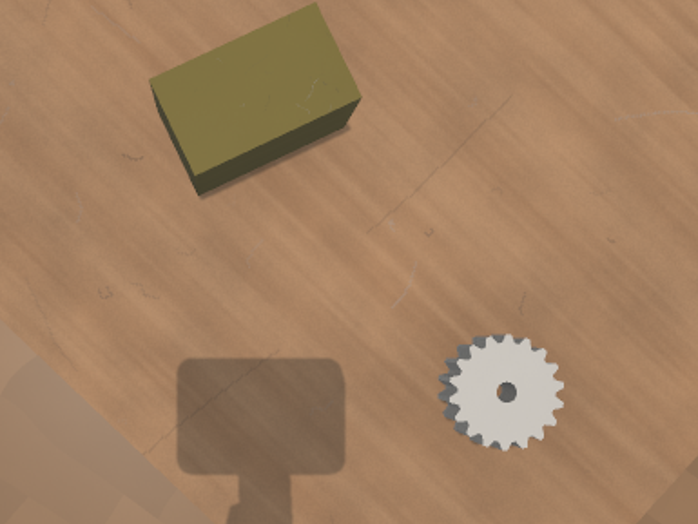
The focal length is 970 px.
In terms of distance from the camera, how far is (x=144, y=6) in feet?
1.067

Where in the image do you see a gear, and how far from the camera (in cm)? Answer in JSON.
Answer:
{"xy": [517, 392], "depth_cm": 31.5}

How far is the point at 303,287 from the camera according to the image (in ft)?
1.068

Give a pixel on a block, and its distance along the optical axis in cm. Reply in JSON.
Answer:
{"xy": [256, 98], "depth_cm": 28.6}

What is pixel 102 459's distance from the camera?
0.314 meters

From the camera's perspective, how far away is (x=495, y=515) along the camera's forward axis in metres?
0.328

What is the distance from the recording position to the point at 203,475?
12.46 inches

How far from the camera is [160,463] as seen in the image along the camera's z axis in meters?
0.315

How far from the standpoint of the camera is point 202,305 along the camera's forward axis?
0.320 metres

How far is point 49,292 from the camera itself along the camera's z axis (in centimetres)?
31.4
